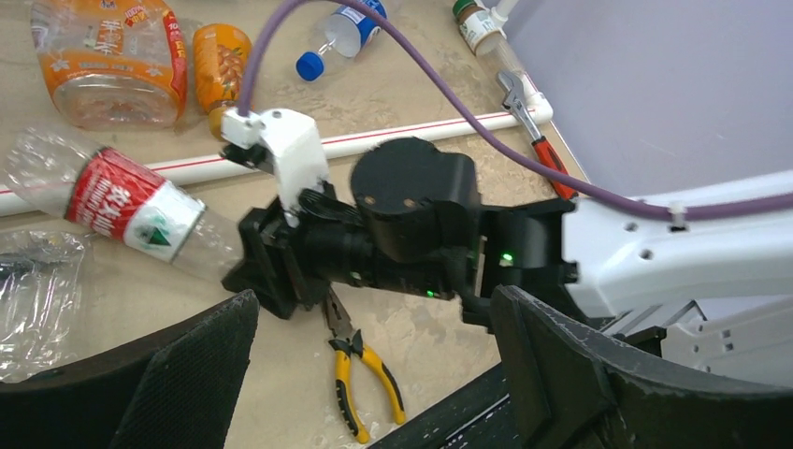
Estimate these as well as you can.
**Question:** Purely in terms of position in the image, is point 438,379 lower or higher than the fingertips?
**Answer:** lower

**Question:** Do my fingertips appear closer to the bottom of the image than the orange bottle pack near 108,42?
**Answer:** yes

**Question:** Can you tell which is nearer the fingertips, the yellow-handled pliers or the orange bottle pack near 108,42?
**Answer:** yellow-handled pliers

